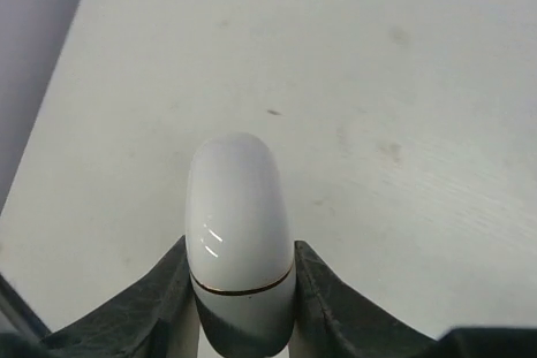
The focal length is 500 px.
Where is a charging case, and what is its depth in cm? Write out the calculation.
Location: (239, 225)
Edges: (187, 259), (291, 238)
Apparent span = sqrt((291 - 187)^2 + (259 - 238)^2) = 106 px
Physical span ≈ 2.1 cm
Distance = focal length * physical span / apparent span = 500 * 2.1 / 106 = 9.9 cm
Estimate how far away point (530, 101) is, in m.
0.349
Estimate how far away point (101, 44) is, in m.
0.663
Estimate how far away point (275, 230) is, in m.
0.099
